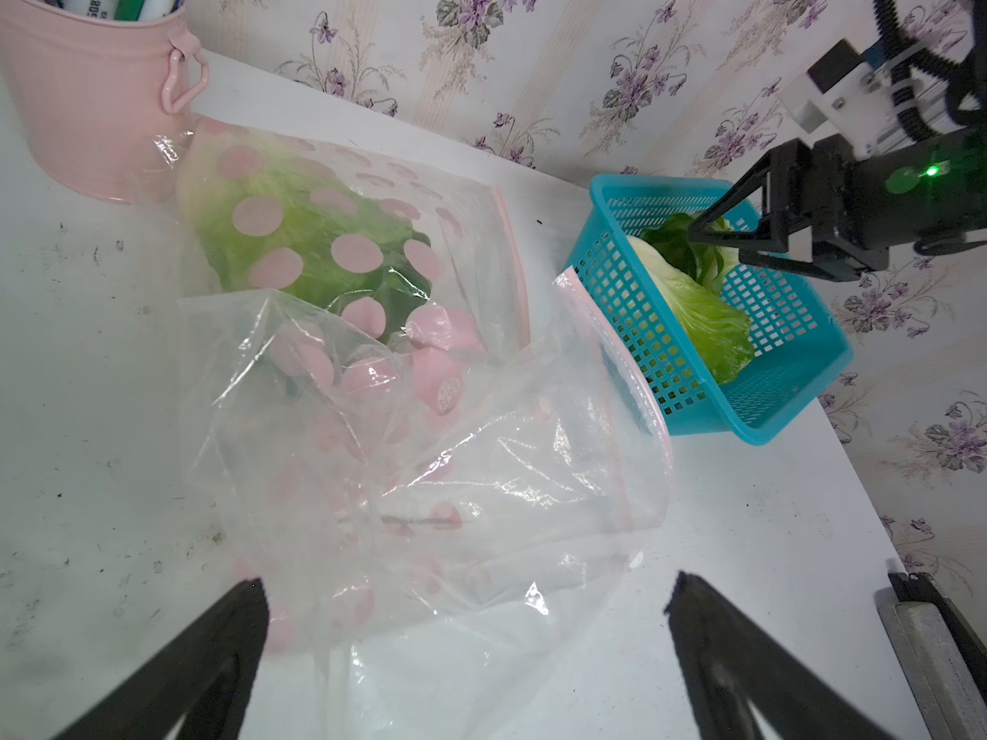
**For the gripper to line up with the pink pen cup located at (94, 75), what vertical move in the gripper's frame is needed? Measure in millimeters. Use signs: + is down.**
-117

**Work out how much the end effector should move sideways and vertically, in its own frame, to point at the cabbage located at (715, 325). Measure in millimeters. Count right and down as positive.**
+235, +61

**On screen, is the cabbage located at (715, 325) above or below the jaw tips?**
above

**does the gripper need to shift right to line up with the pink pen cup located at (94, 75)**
no

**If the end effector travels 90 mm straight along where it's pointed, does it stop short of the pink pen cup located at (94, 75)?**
yes

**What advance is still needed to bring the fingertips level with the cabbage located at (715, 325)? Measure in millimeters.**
311

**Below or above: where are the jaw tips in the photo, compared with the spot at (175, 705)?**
above

